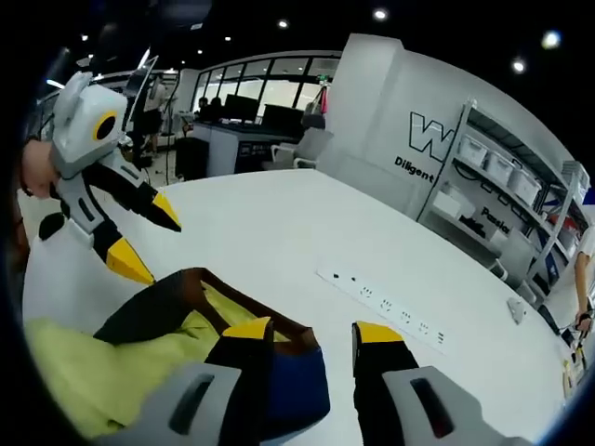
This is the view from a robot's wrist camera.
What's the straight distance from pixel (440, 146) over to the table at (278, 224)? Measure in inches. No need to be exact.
Looks like 94 inches.

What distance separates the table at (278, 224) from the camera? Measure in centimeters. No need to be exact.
That's 42 centimeters.

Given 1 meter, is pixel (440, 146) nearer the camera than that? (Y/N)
N

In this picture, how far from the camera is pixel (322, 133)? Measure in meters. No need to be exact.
Roughly 1.95 meters from the viewpoint.

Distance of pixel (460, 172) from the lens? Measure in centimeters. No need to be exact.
Maybe 175 centimeters.

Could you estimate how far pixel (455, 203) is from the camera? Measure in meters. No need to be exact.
Estimated at 1.46 meters.

